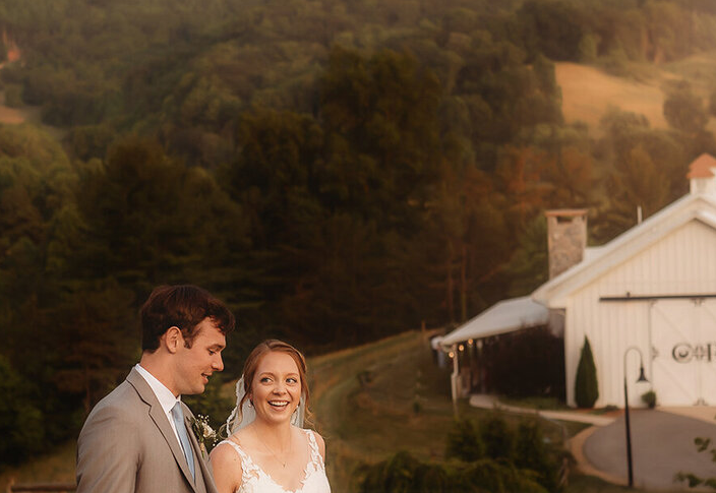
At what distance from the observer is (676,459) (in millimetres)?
29495

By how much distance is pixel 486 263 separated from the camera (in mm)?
61692

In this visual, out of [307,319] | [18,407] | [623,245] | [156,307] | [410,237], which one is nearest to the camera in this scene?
[156,307]

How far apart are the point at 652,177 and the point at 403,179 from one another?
19.7 metres

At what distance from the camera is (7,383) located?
1882 inches

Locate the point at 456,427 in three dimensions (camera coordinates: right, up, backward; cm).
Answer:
(208, -390, -2320)

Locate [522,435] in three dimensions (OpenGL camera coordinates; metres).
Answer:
(3.39, -3.97, -22.75)

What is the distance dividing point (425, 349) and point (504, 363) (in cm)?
1219

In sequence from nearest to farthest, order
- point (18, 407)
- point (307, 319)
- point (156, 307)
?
point (156, 307) < point (18, 407) < point (307, 319)

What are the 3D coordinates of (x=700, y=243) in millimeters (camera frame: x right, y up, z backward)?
(10673, 3, -35873)

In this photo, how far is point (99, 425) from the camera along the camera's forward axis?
2837 millimetres

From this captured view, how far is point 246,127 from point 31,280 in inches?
691

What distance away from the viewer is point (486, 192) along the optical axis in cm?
7509

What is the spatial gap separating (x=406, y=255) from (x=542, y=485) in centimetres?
3852

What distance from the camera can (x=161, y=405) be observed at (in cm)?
296

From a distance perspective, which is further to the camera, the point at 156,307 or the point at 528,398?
the point at 528,398

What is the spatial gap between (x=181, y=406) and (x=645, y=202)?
80.7 m

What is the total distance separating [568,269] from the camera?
128ft

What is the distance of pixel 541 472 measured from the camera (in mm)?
21964

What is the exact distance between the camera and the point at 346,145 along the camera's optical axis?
7211 cm

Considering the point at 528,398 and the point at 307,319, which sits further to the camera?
the point at 307,319

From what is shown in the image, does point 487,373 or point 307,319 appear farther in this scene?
point 307,319

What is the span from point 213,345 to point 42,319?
51.8m
